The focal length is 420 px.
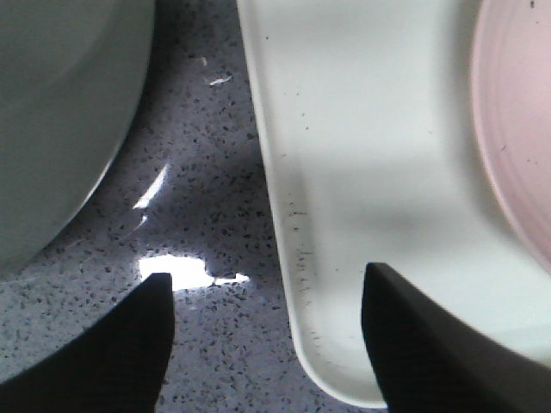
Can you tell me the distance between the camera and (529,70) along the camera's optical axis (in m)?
0.18

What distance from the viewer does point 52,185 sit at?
0.17 metres

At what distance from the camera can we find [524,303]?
188mm

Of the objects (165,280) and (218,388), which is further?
(218,388)

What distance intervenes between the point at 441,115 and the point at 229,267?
0.364 feet

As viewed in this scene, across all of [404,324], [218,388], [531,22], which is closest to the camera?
[404,324]

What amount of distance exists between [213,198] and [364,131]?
0.232 ft

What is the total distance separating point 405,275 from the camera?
0.627ft

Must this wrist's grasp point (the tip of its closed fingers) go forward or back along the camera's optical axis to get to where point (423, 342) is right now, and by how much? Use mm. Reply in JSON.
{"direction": "back", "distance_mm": 35}

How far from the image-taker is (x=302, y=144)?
0.588ft

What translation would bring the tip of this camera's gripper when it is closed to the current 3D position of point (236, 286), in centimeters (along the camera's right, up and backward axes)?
(-1.2, -1.3, -6.6)

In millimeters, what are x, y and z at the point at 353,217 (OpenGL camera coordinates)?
(39, -13, -187)

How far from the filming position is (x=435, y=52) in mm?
177

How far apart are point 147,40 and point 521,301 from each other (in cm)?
19.2

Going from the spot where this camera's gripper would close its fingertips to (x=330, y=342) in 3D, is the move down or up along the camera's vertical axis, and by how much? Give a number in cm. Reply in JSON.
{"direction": "down", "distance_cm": 3.8}

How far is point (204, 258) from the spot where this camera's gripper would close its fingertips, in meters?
0.07

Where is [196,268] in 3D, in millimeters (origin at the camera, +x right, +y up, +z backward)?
(-29, -35, -186)

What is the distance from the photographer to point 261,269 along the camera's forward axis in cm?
18.5

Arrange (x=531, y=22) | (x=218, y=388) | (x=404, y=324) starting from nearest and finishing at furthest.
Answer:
(x=404, y=324), (x=531, y=22), (x=218, y=388)

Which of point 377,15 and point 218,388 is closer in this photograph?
point 377,15

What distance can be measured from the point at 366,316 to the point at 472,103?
109 millimetres

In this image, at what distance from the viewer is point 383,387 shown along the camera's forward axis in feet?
0.35

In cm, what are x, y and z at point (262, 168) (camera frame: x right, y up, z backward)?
(-0.1, 0.8, -18.0)

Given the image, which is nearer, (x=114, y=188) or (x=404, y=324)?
(x=404, y=324)

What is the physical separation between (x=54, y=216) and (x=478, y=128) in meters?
0.17

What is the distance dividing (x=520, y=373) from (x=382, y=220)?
0.392 ft

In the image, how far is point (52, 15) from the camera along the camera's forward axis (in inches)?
6.77
